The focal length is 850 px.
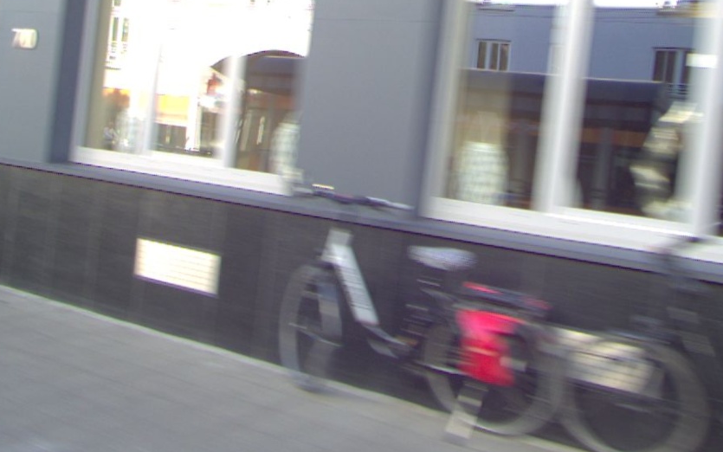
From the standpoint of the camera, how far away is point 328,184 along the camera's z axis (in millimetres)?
5413

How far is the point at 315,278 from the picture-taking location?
5.12 meters

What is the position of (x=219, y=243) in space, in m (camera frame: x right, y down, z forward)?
(-0.96, 0.11, 5.82)

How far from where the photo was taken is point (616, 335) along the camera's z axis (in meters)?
4.20

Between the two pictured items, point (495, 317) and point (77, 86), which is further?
point (77, 86)

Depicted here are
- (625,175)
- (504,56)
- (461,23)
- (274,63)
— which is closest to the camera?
(461,23)

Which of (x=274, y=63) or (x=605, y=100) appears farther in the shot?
(x=605, y=100)

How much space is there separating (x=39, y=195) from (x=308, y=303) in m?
2.79

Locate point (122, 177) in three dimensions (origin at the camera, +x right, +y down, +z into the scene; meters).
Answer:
(-1.76, -0.34, 6.30)

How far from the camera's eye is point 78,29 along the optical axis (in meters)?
6.86

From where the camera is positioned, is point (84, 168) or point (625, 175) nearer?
point (84, 168)

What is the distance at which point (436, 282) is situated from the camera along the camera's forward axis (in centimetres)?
462

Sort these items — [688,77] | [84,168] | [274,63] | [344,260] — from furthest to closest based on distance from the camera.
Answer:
[688,77]
[274,63]
[84,168]
[344,260]

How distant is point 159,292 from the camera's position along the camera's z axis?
240 inches

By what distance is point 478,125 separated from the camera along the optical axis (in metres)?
9.46

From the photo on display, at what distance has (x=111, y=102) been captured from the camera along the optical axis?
7.56 m

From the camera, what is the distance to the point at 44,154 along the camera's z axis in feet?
22.5

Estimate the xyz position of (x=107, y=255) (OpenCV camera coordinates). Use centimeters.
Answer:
(-188, 21, 637)

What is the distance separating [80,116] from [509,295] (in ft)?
13.8

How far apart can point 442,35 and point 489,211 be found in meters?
1.08

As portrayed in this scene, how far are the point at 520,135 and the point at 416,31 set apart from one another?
4817 millimetres

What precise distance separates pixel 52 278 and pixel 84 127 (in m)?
1.20

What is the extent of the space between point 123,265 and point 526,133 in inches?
209
